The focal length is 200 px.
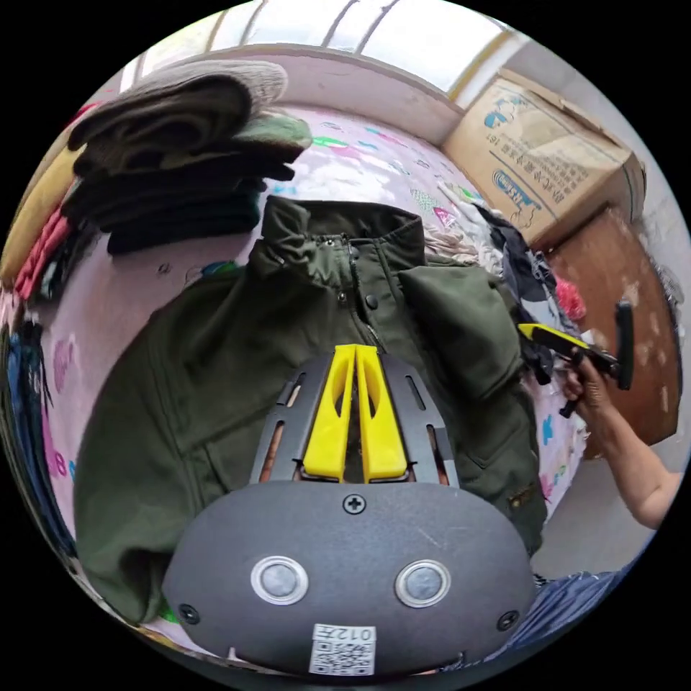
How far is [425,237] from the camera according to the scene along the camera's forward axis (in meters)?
0.428

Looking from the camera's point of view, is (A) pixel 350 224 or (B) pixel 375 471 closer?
(B) pixel 375 471

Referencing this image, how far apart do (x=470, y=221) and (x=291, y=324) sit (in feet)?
2.472

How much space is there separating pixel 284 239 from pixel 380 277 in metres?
0.153

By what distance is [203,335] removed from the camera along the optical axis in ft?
0.653

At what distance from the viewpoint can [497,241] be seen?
548mm

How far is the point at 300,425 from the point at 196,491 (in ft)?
0.632

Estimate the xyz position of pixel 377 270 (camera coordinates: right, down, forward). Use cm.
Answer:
(4.5, -12.9, 30.3)

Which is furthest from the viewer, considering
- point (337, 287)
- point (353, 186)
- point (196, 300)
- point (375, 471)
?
point (353, 186)

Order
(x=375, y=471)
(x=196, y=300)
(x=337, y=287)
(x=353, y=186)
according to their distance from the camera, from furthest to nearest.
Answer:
(x=353, y=186)
(x=337, y=287)
(x=196, y=300)
(x=375, y=471)

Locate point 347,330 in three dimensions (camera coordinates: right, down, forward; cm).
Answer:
(-0.2, -2.7, 25.8)

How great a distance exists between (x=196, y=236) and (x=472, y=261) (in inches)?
24.01

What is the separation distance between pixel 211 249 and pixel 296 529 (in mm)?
378

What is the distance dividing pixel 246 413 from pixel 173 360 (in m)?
0.104

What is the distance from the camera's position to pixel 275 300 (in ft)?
0.769

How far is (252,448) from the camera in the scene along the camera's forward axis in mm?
168

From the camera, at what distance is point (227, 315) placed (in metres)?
0.212

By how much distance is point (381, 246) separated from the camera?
0.317 meters

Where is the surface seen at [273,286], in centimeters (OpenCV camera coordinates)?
(-9.2, -8.0, 23.1)

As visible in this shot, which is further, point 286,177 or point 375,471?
point 286,177

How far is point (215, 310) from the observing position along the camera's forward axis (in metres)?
0.211

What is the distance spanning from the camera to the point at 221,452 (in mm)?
163

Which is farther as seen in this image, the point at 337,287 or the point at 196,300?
the point at 337,287
